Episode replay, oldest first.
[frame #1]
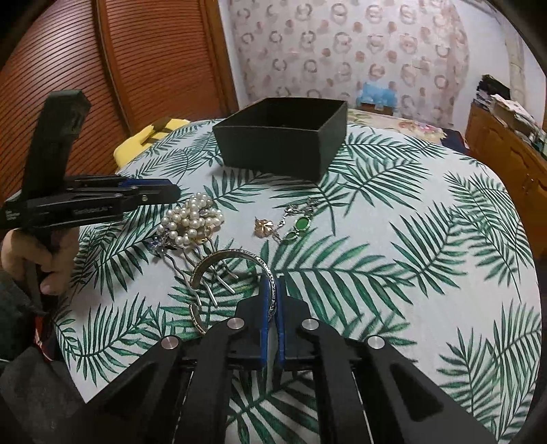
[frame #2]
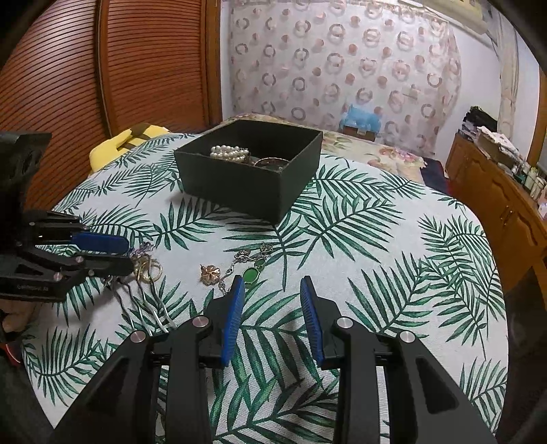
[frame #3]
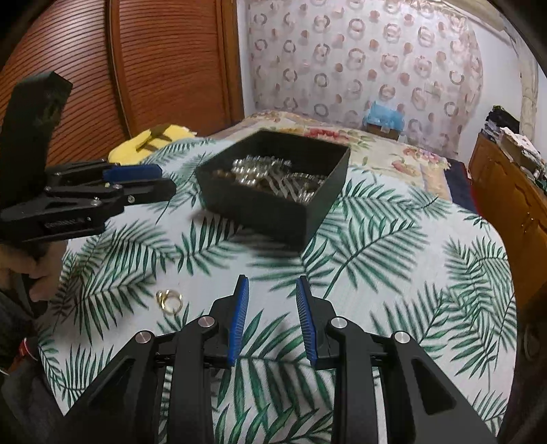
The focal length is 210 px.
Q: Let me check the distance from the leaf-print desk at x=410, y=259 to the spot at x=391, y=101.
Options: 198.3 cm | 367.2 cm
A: 198.3 cm
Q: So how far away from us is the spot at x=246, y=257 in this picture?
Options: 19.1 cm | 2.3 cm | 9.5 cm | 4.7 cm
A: 19.1 cm
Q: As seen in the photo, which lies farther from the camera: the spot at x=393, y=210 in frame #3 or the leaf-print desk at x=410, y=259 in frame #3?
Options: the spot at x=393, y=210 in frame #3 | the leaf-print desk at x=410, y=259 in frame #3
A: the spot at x=393, y=210 in frame #3
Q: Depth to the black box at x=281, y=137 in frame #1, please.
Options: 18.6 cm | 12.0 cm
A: 18.6 cm
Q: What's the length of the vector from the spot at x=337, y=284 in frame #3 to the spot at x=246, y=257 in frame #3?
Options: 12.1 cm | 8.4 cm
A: 8.4 cm
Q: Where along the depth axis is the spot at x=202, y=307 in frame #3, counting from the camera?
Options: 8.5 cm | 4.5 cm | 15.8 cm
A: 15.8 cm
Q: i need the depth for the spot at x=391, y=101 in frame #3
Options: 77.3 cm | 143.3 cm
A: 143.3 cm
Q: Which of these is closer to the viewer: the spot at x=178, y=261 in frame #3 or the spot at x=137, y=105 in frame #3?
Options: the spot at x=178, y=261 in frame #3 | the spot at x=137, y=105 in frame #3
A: the spot at x=178, y=261 in frame #3
